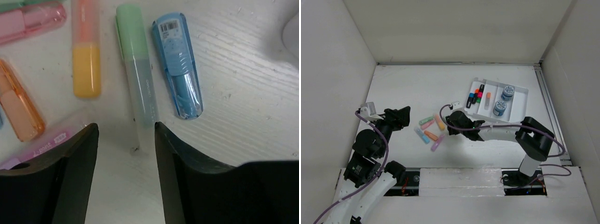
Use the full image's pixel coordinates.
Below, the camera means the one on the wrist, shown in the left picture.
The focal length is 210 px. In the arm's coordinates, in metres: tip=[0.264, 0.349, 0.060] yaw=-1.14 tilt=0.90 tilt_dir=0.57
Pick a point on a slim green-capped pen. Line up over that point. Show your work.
Slim green-capped pen: pixel (138, 74)
Where the gripper would land: (133, 123)
Offset right in the image: about 0.007 m
Offset up in the image: about 0.041 m
Image right, in the arm's axes = (cos(yaw), sin(yaw)) = (cos(-1.14), sin(-1.14)) = (0.418, -0.909)
Image up, in the arm's axes = (-sin(yaw), cos(yaw)) = (0.909, 0.418)
Move = offset right * image right + offset up * image up = 0.007 * (0.418, -0.909) + 0.041 * (0.909, 0.418) = (0.040, 0.011) m
Target = tip + move = (0.264, 0.349) + (0.040, 0.011) = (0.304, 0.360) m
Length of the move = sqrt(0.040^2 + 0.011^2) = 0.041 m
Already lined up (within 0.02 m)? 0.041 >= 0.02, so no
